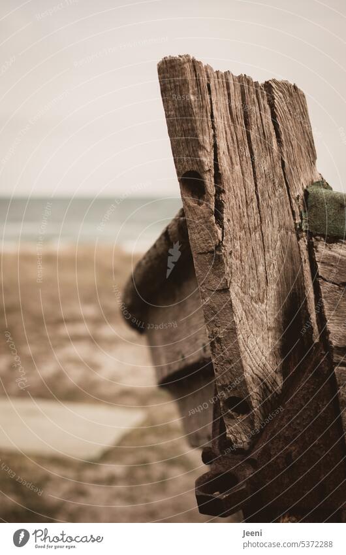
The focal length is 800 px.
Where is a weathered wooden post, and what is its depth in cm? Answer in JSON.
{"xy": [255, 294], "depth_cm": 103.6}
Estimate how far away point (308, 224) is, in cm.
111.6
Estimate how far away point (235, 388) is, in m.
1.009
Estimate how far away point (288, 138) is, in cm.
113.3
